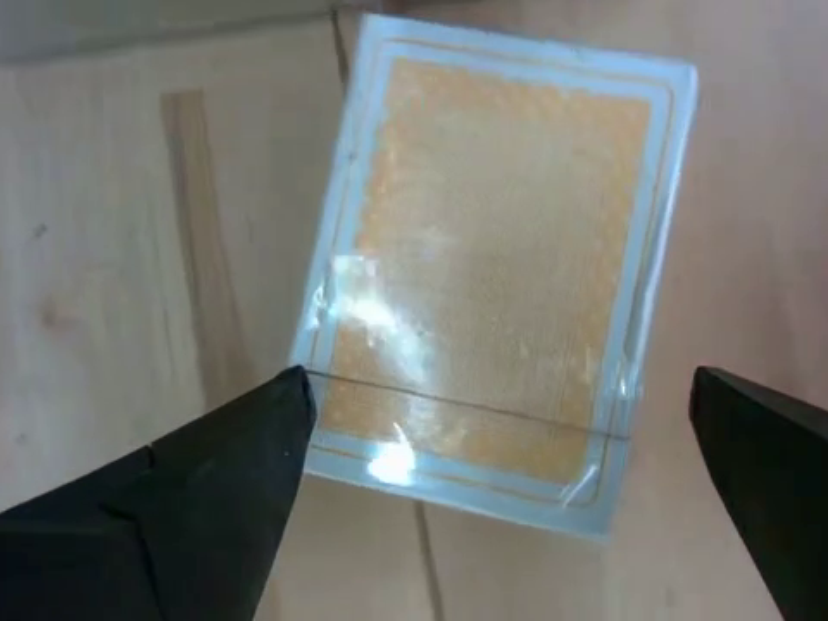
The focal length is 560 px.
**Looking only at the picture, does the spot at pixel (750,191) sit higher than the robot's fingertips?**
Yes.

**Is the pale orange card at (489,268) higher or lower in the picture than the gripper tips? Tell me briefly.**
In the picture, the pale orange card at (489,268) appears higher than the gripper tips.

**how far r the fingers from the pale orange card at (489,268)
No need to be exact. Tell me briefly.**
From the fingertips, the distance to the pale orange card at (489,268) comes to 3 cm.

